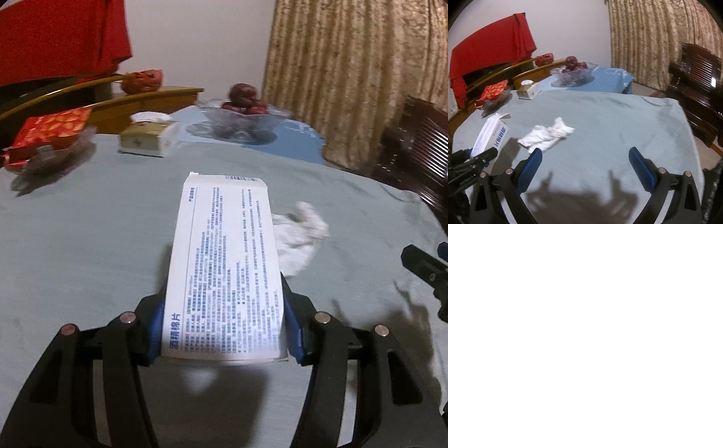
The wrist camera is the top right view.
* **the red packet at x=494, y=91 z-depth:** 17.7 inches
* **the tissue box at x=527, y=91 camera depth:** 17.7 inches
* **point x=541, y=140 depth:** 8.6 inches
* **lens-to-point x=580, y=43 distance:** 66.5 inches
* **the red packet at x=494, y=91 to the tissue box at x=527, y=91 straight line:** 10.0 inches
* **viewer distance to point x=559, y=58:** 62.6 inches
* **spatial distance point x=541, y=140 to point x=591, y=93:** 9.5 inches
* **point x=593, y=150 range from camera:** 8.0 inches
